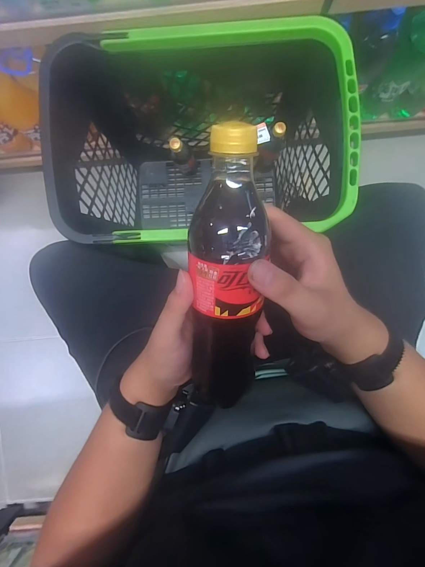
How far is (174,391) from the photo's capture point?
0.948 ft

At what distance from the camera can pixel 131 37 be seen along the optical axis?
52.0 centimetres

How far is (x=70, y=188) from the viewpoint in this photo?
56.8cm

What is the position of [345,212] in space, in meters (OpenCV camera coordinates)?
(0.237, -0.126, 0.508)

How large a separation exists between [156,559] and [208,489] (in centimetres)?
6.4

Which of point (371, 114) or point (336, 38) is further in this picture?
point (371, 114)

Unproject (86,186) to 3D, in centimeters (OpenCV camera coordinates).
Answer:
(-28.0, -21.8, 63.7)

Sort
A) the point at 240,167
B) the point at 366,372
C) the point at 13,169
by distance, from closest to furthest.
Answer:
the point at 240,167, the point at 366,372, the point at 13,169

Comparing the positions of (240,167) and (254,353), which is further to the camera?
(254,353)

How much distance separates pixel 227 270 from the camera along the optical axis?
0.194 meters

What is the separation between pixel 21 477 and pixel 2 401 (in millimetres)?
299

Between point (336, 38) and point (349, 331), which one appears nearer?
point (349, 331)

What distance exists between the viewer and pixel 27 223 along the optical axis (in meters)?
1.108

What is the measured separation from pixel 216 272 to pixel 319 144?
1.889 ft

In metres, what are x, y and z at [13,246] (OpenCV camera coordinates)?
(-0.771, -0.144, 1.104)

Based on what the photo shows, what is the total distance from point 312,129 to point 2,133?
0.832 m

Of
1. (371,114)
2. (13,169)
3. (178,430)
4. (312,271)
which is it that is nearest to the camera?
(312,271)

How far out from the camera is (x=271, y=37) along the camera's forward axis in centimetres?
53.5

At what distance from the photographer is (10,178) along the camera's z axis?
1040 mm

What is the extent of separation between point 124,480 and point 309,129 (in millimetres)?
747

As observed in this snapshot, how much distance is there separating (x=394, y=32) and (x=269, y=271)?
72.7cm

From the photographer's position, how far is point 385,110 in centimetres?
87.3

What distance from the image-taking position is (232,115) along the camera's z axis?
758mm
